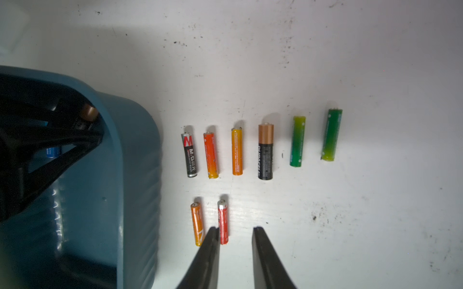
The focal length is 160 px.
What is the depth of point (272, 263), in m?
0.07
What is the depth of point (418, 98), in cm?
13.5
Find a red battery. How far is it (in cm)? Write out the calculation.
Position in the image: (222, 221)
Edge pixels: (222, 199), (224, 244)
Span in pixels = sqrt((224 - 222)^2 + (244 - 199)^2) = 45 px
True span: about 4.5 cm
Distance from the camera = focal length * true span / span in pixels = 160 * 4.5 / 45 = 16.0 cm
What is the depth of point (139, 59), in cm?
16.2
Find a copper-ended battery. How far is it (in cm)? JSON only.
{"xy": [88, 112], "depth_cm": 16.5}
